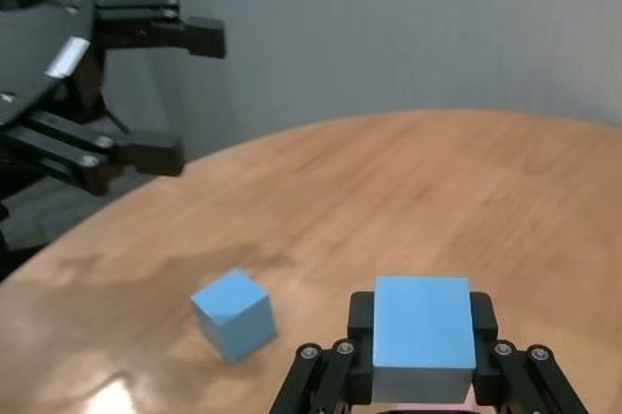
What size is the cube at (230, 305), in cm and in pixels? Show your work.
True size ≈ 4.2 cm
Endpoints: (215, 280), (256, 348)
Apparent size = √((256 - 215)² + (348 - 280)²) = 79 px
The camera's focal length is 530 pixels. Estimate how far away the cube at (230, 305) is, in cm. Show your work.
Depth = focal length × true size / apparent size = 530 × 4.2 / 79 = 28.2 cm
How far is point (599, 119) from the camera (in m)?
0.50
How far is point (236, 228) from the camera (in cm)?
37.6
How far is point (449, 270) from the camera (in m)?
0.33
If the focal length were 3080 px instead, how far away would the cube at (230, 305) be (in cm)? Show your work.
Depth = focal length × true size / apparent size = 3080 × 4.2 / 79 = 163.7 cm
